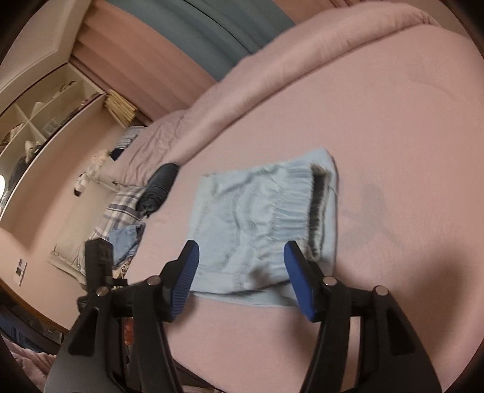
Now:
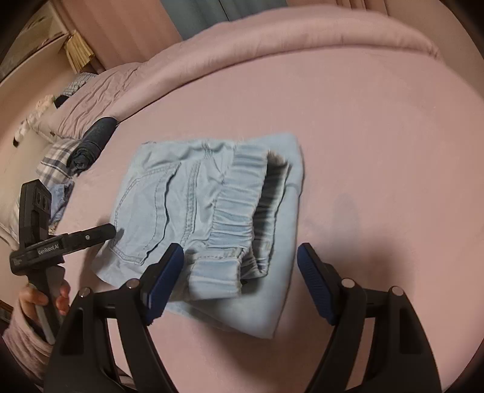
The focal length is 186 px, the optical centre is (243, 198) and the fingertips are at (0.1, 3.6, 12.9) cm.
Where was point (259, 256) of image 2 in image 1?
[313, 245]
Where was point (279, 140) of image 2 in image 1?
[314, 154]
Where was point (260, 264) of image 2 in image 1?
[314, 251]
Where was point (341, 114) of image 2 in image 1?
[364, 115]
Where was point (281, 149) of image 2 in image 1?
[318, 161]
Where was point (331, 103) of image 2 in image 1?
[355, 107]
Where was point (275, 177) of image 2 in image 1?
[319, 184]
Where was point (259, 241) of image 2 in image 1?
[312, 234]
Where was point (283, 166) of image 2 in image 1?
[324, 174]
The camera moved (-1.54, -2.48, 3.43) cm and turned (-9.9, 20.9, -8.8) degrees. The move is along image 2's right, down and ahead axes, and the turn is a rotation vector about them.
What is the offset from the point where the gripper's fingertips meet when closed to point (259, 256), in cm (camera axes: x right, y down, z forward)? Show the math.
Match in image 1: (313, 245)
Lens distortion: small
With the camera's turn undone = (313, 245) rotated by (9.9, -20.9, 8.8) degrees = (236, 214)
Disparity in y = 214 - 256 = -42 px
Pixels from centre = 214 - 198 = 16 px
Depth = (focal length * move down - pixels from centre * move ahead) / disparity = (186 * (-2.48) - 16 * 3.43) / (-42) = (-461.28 - 54.88) / (-42) = -516.16 / (-42) = 12.3 cm
Right of the camera = (x - centre x) * depth / focal length = (259 - 243) * 12.3 / 186 = 1.1 cm
Down from the camera = (y - centre y) * depth / focal length = (256 - 198) * 12.3 / 186 = 3.8 cm
Offset = (right, down, depth) - fingertips = (1.1, 3.8, 12.3) - (0.1, 3.6, 12.9) = (1.0, 0.2, -0.6) cm
Between the fingers? yes
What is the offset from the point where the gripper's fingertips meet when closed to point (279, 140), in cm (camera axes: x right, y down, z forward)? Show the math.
Match in image 1: (314, 154)
Lens distortion: too large to triangulate
Estimated depth ~ 18.0 cm
Right of the camera ~ 3.7 cm
Down from the camera ~ -6.0 cm
Offset = (right, down, depth) - fingertips = (3.7, -6.0, 18.0) - (0.1, 3.6, 12.9) = (3.6, -9.6, 5.1) cm
Between the fingers? no
